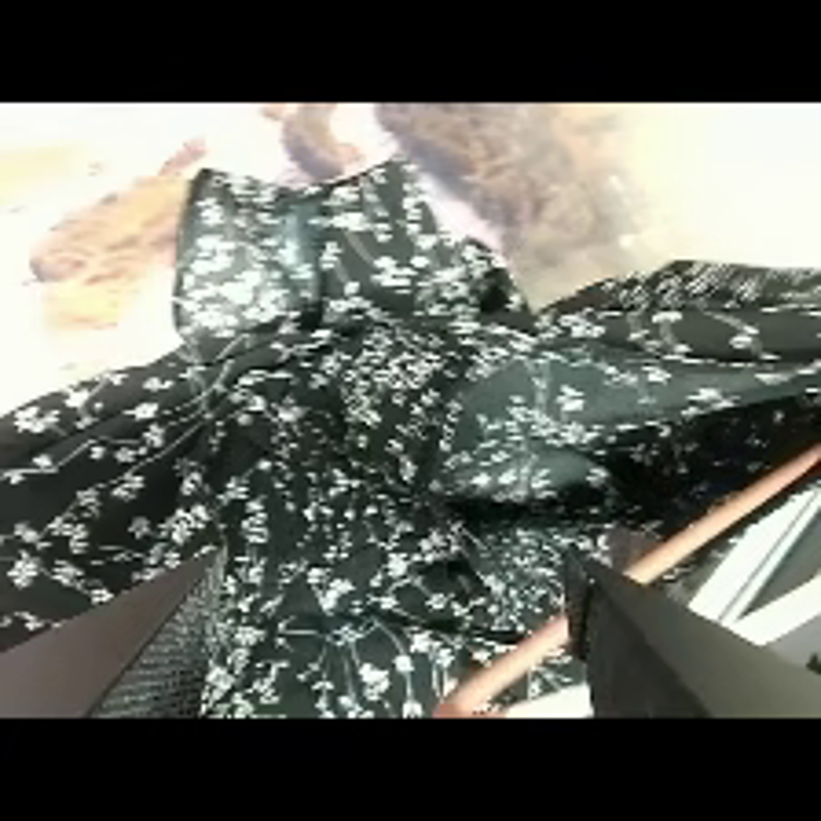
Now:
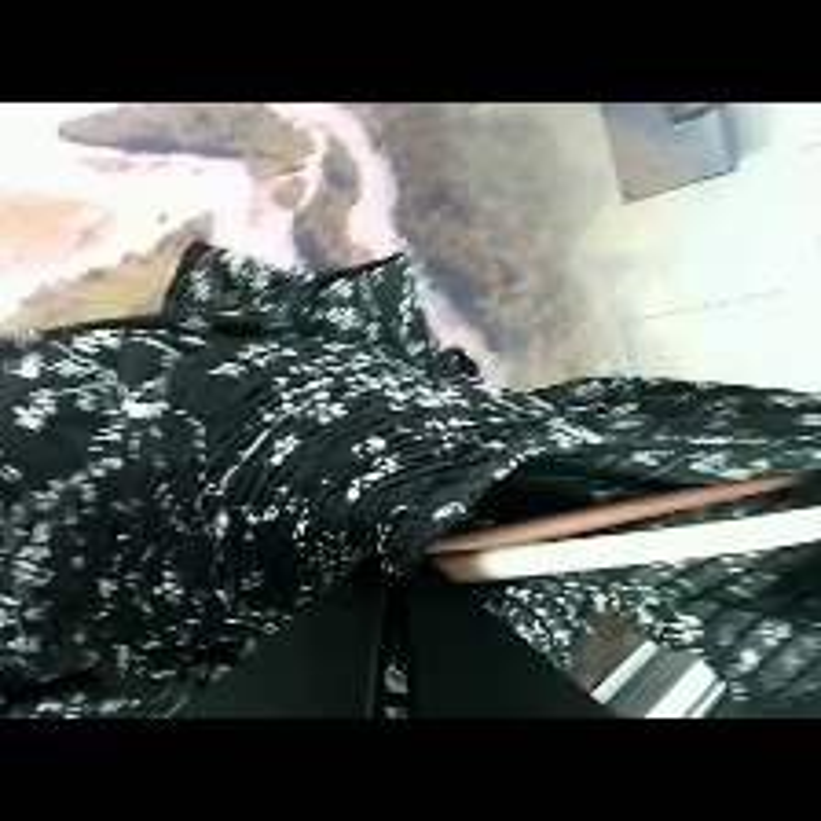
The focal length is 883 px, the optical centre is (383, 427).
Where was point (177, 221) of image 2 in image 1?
[177, 147]
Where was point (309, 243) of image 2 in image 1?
[299, 147]
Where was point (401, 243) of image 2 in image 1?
[386, 137]
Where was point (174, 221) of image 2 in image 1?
[171, 143]
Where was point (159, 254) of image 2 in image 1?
[164, 175]
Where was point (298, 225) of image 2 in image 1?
[287, 132]
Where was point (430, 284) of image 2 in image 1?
[419, 169]
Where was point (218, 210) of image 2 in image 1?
[209, 128]
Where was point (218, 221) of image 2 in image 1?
[210, 138]
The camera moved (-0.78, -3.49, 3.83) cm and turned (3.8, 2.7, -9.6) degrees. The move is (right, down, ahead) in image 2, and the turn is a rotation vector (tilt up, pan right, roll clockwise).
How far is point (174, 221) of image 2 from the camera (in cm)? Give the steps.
In image 1: (171, 143)
Lens distortion: small
With the camera's turn undone = (171, 143) rotated by (-3.8, -2.7, 9.6) degrees = (177, 169)
Parallax in y = 169 - 221 = -52 px
Pixels from centre = 169 - 427 = -258 px
Depth = (focal length * move down - pixels from centre * move ahead) / parallax = (883 * (-3.49) - (-258) * 3.83) / (-52) = (-3081.67 - (-988.14)) / (-52) = -2093.53 / (-52) = 40.3 cm
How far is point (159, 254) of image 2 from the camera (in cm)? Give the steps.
In image 1: (164, 175)
Lens distortion: small
With the camera's turn undone = (164, 175) rotated by (-3.8, -2.7, 9.6) degrees = (164, 198)
Parallax in y = 198 - 254 = -56 px
Pixels from centre = 198 - 427 = -229 px
Depth = (focal length * move down - pixels from centre * move ahead) / parallax = (883 * (-3.49) - (-229) * 3.83) / (-56) = (-3081.67 - (-877.07)) / (-56) = -2204.6 / (-56) = 39.4 cm
